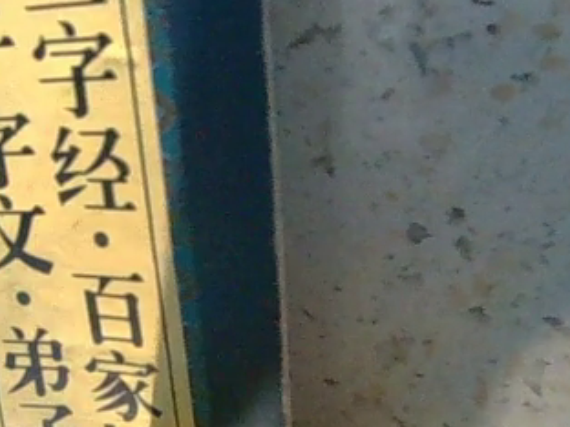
Does point <125, 349> sit beyond the 7 inches mark from the camera? Yes or no?
no
Between point <318, 331> and point <125, 349>, how far is it? Report lengths in inches.
1.0 inches
Point <245, 154> — depth? Report lengths in inches.
3.2 inches
Say the depth of point <61, 33>. Report lengths in inches.
3.1 inches
Give the depth of point <108, 13> relative to the camera. Report lengths in inches.
3.1 inches
What's the distance between point <108, 13> and point <351, 353>? Report lengths in inches.
1.9 inches
What's the depth to point <351, 353>? Report lengths in inches.
3.5 inches
